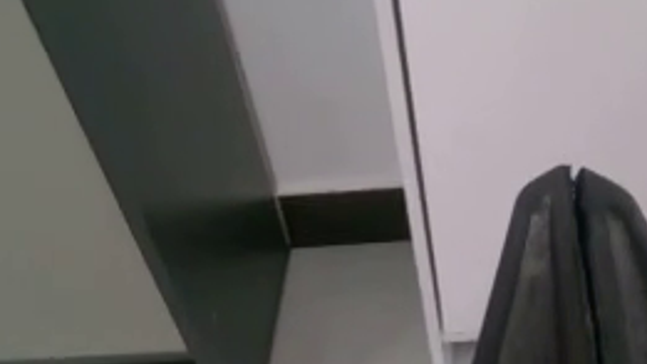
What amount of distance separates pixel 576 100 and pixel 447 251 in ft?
0.511

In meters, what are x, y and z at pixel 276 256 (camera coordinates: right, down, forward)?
(-0.047, 0.084, 0.932)

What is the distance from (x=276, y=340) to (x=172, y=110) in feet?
1.030

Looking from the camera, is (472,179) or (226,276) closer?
(472,179)

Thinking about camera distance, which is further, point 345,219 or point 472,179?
point 345,219

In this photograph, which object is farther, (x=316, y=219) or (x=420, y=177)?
(x=316, y=219)

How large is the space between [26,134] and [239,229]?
280 millimetres

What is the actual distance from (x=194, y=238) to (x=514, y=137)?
301mm

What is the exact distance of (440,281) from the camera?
60.3 centimetres

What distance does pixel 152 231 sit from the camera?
2.039 feet

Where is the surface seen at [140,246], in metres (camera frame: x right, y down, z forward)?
(-0.126, 0.047, 0.621)

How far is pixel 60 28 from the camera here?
1.721ft

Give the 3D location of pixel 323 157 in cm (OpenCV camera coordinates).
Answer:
(0.4, -2.6, 90.7)

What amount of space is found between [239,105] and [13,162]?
288 mm

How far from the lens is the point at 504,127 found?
51.0cm

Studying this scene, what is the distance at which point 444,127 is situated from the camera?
0.517 meters

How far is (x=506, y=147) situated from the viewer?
1.704ft

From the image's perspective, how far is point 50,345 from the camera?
699 millimetres

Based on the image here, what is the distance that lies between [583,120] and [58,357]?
1.521ft

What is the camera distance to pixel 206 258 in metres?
0.721

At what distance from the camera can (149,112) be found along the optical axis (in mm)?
637
